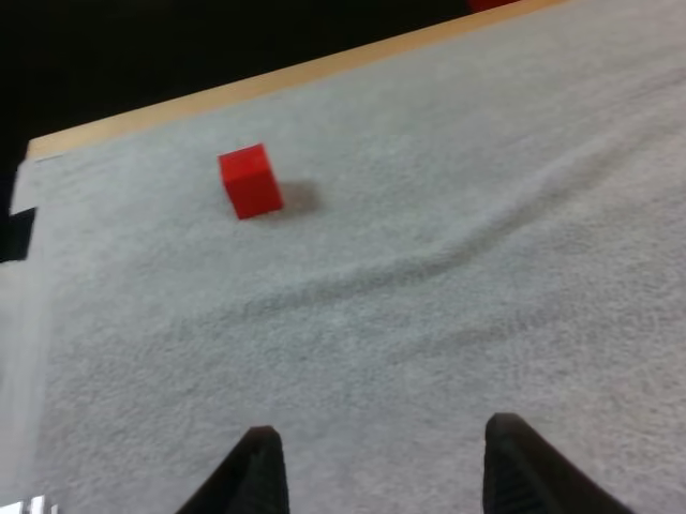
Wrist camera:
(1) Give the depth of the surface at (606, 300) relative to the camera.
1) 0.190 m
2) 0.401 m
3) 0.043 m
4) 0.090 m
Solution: 2
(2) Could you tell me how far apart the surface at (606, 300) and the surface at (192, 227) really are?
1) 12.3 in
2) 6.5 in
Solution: 1
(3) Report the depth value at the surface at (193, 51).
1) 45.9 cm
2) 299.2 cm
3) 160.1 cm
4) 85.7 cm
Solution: 4
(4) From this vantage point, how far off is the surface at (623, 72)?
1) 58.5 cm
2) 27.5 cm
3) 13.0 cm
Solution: 1
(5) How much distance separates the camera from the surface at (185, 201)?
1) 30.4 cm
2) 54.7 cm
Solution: 2
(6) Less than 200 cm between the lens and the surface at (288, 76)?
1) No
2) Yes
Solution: 2
